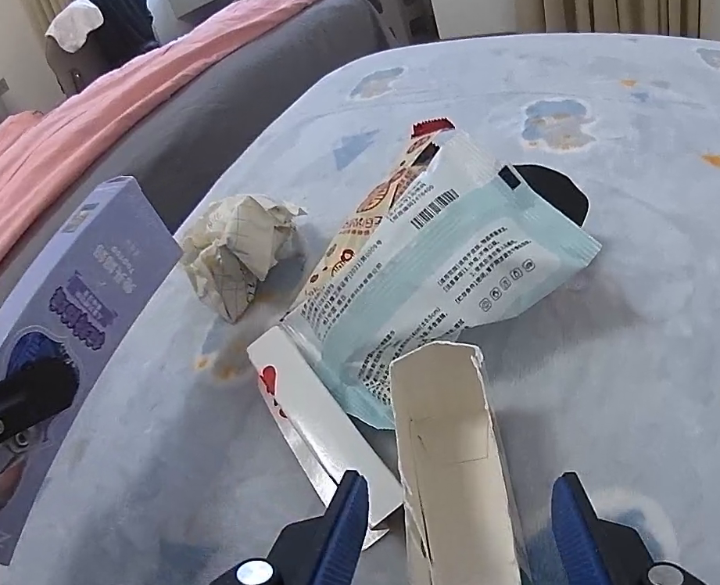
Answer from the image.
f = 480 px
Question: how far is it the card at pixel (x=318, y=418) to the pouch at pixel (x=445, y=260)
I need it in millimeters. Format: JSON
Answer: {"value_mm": 68}

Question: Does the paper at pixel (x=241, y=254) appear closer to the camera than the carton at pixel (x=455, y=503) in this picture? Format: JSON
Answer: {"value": false}

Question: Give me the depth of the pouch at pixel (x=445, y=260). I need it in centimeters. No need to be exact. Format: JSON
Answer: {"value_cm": 16}

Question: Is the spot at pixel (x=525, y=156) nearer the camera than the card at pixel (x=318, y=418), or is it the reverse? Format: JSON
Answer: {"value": "card at pixel (x=318, y=418)"}

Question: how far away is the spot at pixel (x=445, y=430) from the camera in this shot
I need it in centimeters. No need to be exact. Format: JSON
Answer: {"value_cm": 13}

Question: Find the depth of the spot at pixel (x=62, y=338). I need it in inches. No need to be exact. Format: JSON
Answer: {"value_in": 6}

